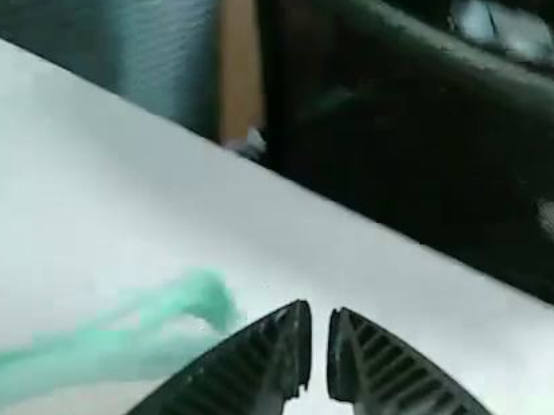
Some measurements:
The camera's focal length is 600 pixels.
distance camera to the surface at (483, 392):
40.3 centimetres
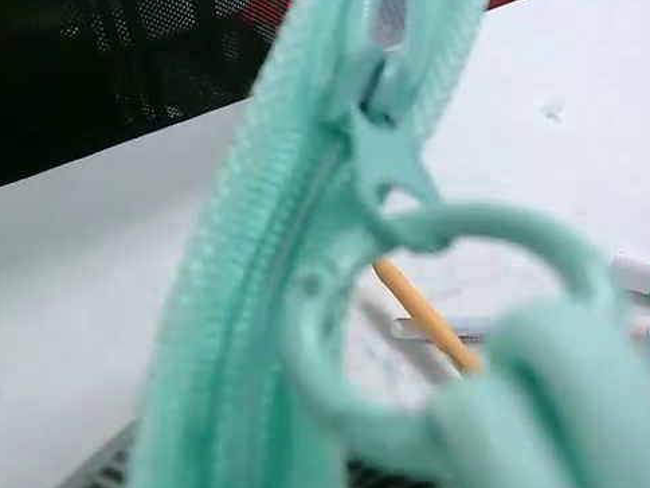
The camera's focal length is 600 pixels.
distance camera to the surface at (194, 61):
53.5 centimetres
